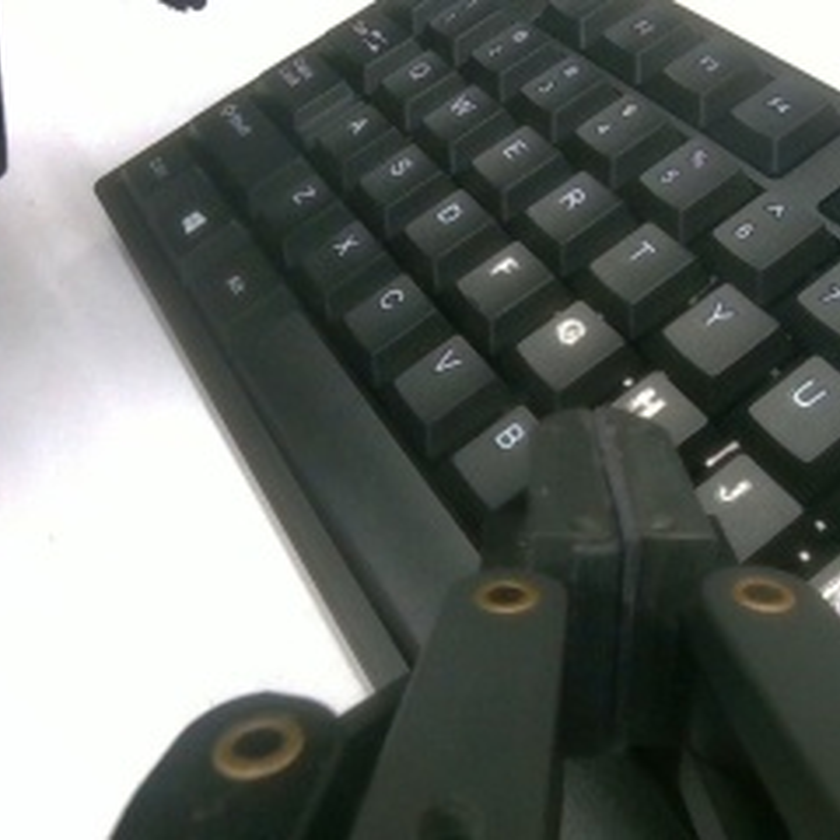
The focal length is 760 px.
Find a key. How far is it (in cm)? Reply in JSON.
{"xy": [817, 421], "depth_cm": 10.8}
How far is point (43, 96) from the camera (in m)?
0.23
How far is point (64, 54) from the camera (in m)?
0.24
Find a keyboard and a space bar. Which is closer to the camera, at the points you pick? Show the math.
Keyboard: pixel (526, 211), depth ~ 13.9 cm
Space bar: pixel (407, 551), depth ~ 11.4 cm
Compare the depths: 11.4 < 13.9
Closer: space bar
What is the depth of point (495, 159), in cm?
14.8
